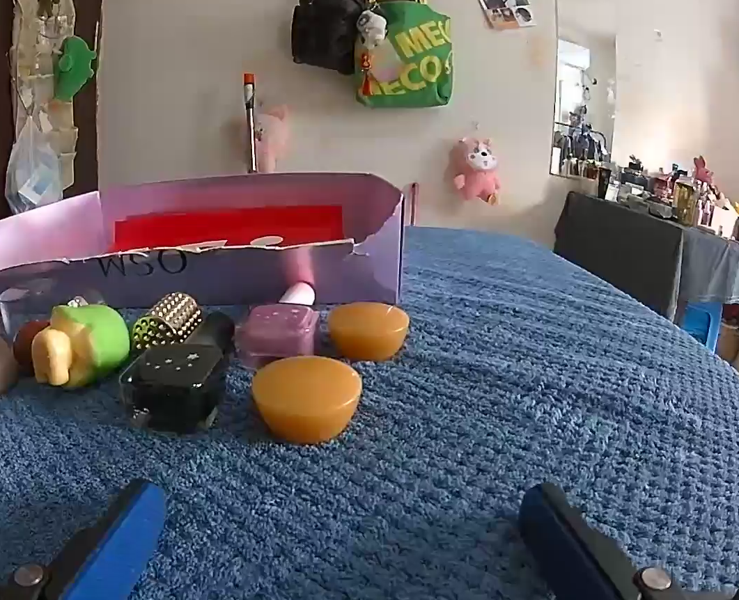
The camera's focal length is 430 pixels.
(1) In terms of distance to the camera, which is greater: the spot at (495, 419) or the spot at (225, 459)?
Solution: the spot at (495, 419)
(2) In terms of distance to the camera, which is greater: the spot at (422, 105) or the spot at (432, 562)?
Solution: the spot at (422, 105)
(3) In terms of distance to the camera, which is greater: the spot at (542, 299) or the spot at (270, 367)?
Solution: the spot at (542, 299)
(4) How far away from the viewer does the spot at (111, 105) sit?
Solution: 130.2 centimetres
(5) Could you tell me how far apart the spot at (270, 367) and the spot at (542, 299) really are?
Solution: 22.1 centimetres
